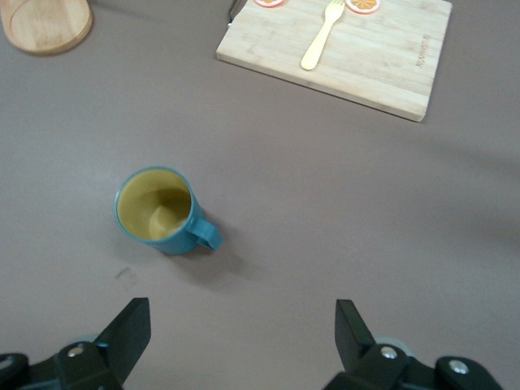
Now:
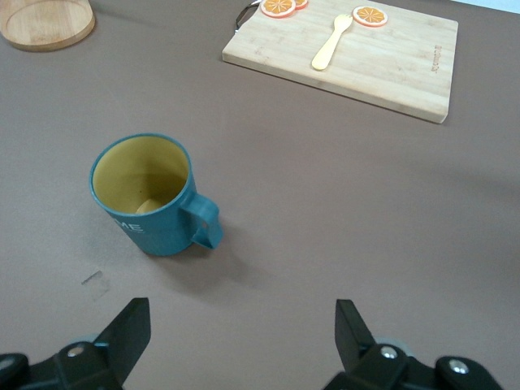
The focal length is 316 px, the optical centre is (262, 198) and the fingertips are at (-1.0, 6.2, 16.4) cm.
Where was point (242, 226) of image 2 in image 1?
[239, 227]
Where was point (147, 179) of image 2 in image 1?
[157, 193]
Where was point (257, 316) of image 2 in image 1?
[253, 302]
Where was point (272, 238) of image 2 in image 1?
[265, 237]
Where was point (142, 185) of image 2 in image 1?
[154, 198]
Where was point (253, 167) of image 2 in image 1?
[247, 172]
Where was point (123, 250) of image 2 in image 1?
[145, 250]
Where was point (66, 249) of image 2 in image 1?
[98, 249]
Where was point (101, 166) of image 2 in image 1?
[120, 196]
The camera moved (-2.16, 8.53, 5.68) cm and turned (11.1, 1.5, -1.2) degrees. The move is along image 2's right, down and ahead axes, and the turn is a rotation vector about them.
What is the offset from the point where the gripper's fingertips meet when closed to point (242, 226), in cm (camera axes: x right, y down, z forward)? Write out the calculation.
In image 1: (239, 227)
Lens distortion: small
Without the rotation = (239, 227) rotated by (-11.1, -1.5, 1.2) degrees = (228, 290)
Shift in y = 290 - 226 = 64 px
Pixels from centre = 290 - 198 = 92 px
Depth = (focal length * move down - pixels from centre * move ahead) / shift = (316 * 8.53 - 92 * 5.68) / 64 = (2695.48 - 522.56) / 64 = 2172.92 / 64 = 34.0 cm
Right of the camera = (x - centre x) * depth / focal length = (242 - 262) * 34.0 / 316 = -2.2 cm
Down from the camera = (y - centre y) * depth / focal length = (226 - 198) * 34.0 / 316 = 3.0 cm
From the fingertips = (right, down, depth) - fingertips = (-2.2, 3.0, 34.0) - (-1.0, 6.2, 16.4) = (-1.2, -3.2, 17.6) cm
Between the fingers? no
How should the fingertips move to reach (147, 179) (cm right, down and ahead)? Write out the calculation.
In image 1: (157, 193)
Lens distortion: small
Without the rotation = (157, 193) rotated by (-11.1, -1.5, 1.2) degrees = (145, 253)
Shift in y = 253 - 179 = 74 px
Pixels from centre = 253 - 198 = 55 px
Depth = (focal length * move down - pixels from centre * move ahead) / shift = (316 * 8.53 - 55 * 5.68) / 74 = (2695.48 - 312.4) / 74 = 2383.08 / 74 = 32.2 cm
Right of the camera = (x - centre x) * depth / focal length = (147 - 262) * 32.2 / 316 = -11.7 cm
Down from the camera = (y - centre y) * depth / focal length = (179 - 198) * 32.2 / 316 = -1.9 cm
From the fingertips = (right, down, depth) - fingertips = (-11.7, -1.9, 32.2) - (-1.0, 6.2, 16.4) = (-10.7, -8.1, 15.8) cm
Between the fingers? no
